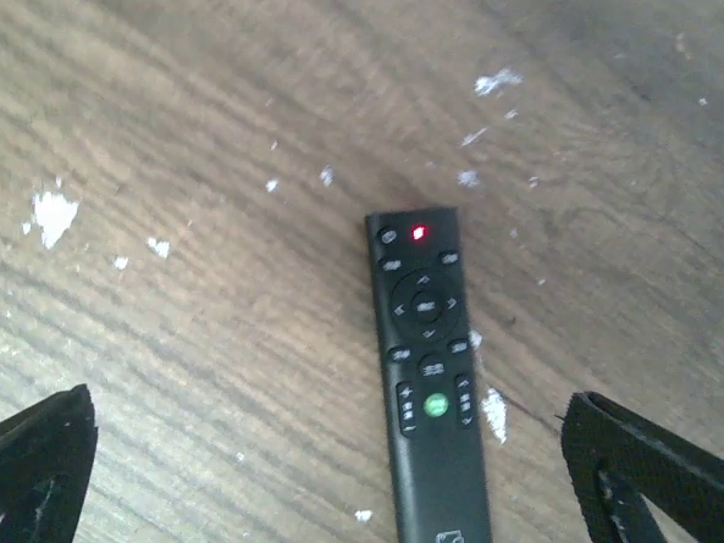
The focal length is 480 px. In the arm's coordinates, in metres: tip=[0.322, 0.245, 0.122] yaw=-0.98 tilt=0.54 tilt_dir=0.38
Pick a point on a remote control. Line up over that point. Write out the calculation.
Remote control: pixel (431, 372)
Where the gripper would land: (306, 355)
Gap right in the image ≈ 0.049 m
Gap up in the image ≈ -0.006 m
Image right, in the arm's axes = (cos(yaw), sin(yaw)) = (cos(-0.98), sin(-0.98)) = (0.557, -0.830)
Image up, in the arm's axes = (-sin(yaw), cos(yaw)) = (0.830, 0.557)
Move = gap right × image right + gap up × image up = 0.049 × (0.557, -0.830) + (-0.006) × (0.830, 0.557) = (0.022, -0.044) m
Target = tip + move = (0.322, 0.245) + (0.022, -0.044) = (0.344, 0.201) m
Length of the move = √(0.022² + (-0.044)²) = 0.049 m
Already lined up (within 0.02 m)? 0.049 ≥ 0.02, so no
